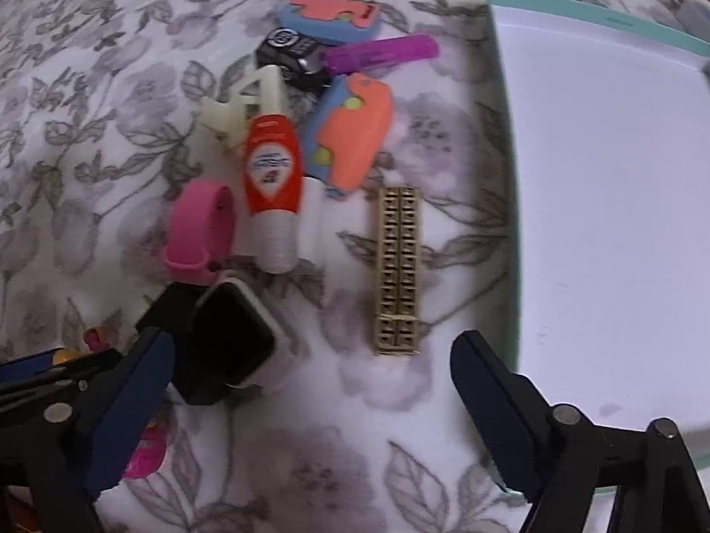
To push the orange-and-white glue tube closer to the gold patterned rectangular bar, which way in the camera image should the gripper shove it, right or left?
right

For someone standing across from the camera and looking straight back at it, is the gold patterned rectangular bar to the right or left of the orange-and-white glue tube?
left

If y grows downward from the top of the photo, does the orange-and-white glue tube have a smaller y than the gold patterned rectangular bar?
yes

